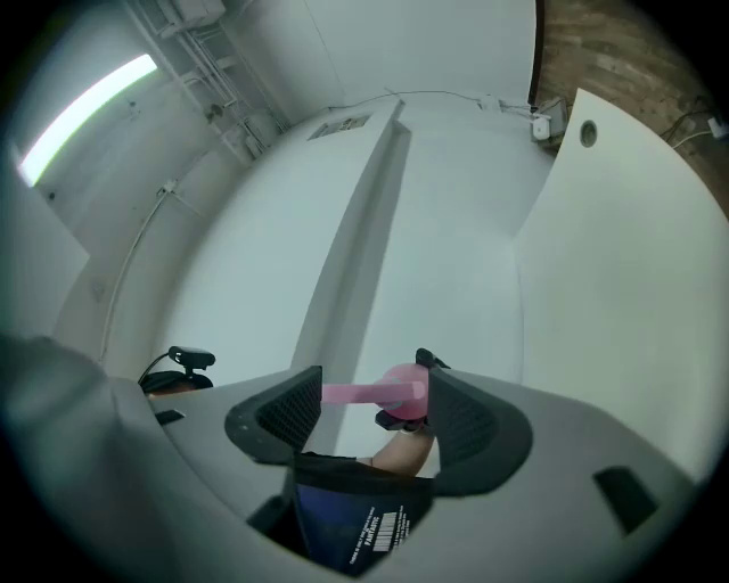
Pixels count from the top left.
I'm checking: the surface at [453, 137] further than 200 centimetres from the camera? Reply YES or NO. NO
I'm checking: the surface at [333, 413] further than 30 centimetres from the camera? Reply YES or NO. YES
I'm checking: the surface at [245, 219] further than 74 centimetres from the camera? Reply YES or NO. YES
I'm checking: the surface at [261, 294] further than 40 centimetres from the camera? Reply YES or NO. YES
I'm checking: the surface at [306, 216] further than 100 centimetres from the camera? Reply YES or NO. NO
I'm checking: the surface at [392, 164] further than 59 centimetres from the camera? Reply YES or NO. YES
